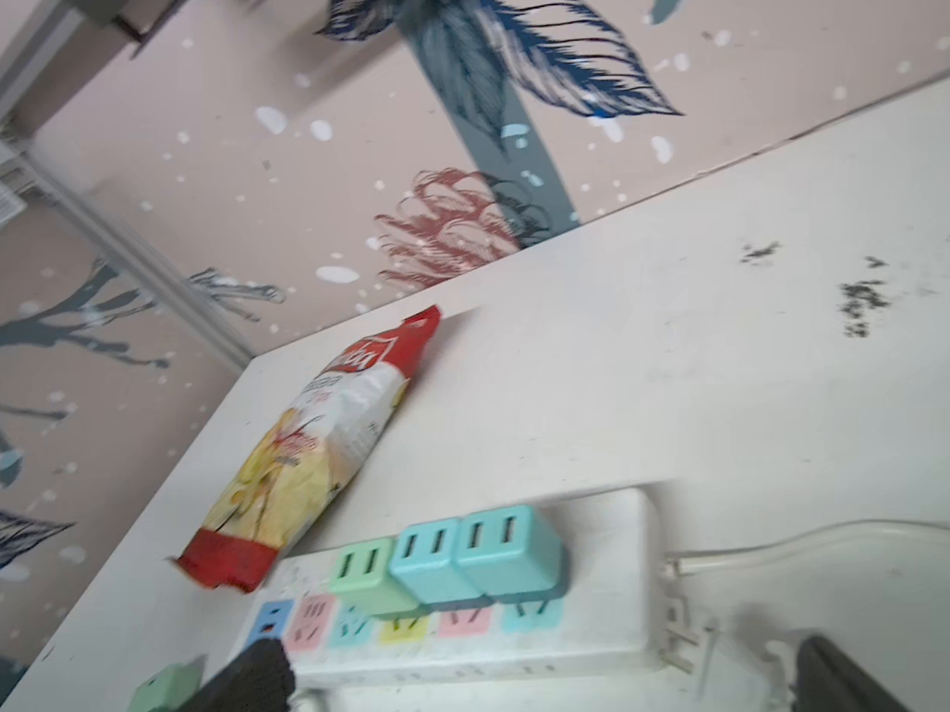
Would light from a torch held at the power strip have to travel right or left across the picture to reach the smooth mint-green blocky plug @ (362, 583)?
left
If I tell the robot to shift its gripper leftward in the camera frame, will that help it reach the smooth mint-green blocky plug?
yes
